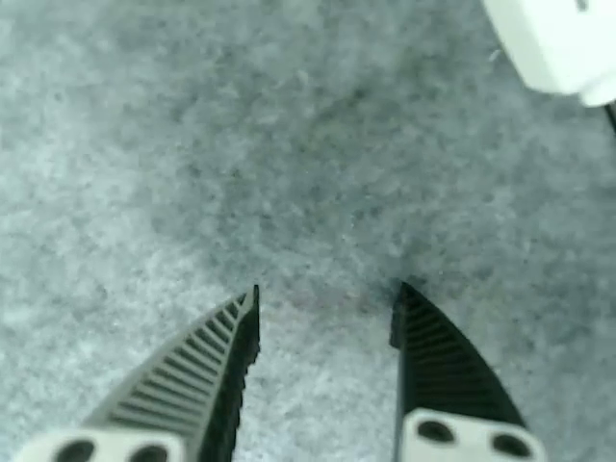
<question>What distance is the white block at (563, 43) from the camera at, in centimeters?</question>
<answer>8.5 centimeters</answer>
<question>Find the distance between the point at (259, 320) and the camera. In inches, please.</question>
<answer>4.7 inches</answer>
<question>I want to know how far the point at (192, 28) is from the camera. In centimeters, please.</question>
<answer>10.2 centimeters</answer>
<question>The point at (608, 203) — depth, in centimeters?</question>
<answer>11.5 centimeters</answer>
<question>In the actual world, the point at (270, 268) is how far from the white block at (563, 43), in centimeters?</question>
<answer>8.5 centimeters</answer>
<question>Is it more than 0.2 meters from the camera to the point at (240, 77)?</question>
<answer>no</answer>
